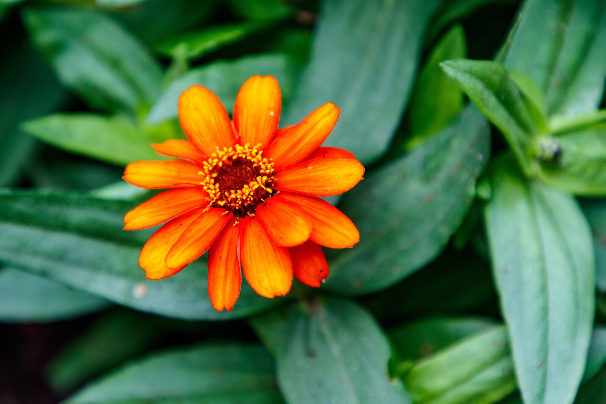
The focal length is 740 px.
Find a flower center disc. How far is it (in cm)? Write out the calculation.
Position in the image: (238, 178)
Edges: (203, 187), (272, 170)
Size in the image = √((272 - 203)² + (187 - 170)²) = 71 px
Physical size ≈ 1.3 cm
Distance = focal length · physical size / size in the image = 740 · 1.3 / 71 = 13.5 cm
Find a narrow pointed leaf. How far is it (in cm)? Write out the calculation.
Position in the image: (411, 207)
Edges: (341, 292), (484, 120)
Size in the image = √((484 - 341)² + (292 - 120)²) = 224 px
Physical size ≈ 4.8 cm
Distance = focal length · physical size / size in the image = 740 · 4.8 / 224 = 15.9 cm
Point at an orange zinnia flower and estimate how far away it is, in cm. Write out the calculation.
Position in the image: (245, 194)
Edges: (125, 228), (354, 159)
Size in the image = √((354 - 125)² + (228 - 159)²) = 239 px
Physical size ≈ 4.3 cm
Distance = focal length · physical size / size in the image = 740 · 4.3 / 239 = 13.3 cm
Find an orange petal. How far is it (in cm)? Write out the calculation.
Position in the image: (224, 268)
Edges: (222, 309), (233, 219)
Size in the image = √((233 - 222)² + (309 - 219)²) = 91 px
Physical size ≈ 1.6 cm
Distance = focal length · physical size / size in the image = 740 · 1.6 / 91 = 13.0 cm
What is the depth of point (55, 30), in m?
0.19
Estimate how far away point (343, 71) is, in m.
0.17
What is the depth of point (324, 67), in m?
0.17
